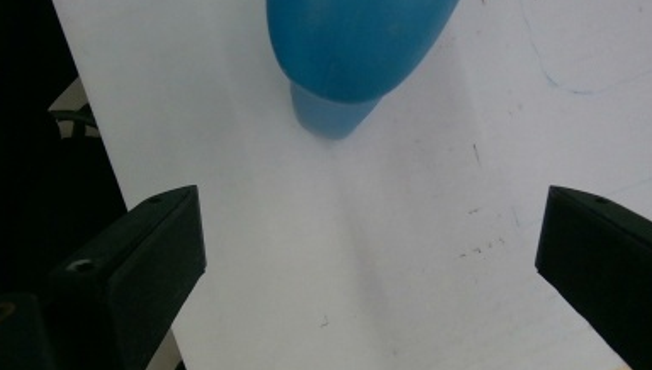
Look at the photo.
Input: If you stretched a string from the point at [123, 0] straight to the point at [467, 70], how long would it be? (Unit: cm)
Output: 23.7
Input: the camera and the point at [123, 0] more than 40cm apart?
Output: no
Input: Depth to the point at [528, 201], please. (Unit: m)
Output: 0.254
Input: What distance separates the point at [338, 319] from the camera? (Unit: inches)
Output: 10.1
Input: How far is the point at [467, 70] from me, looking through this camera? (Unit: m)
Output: 0.250
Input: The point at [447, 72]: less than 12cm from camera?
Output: no
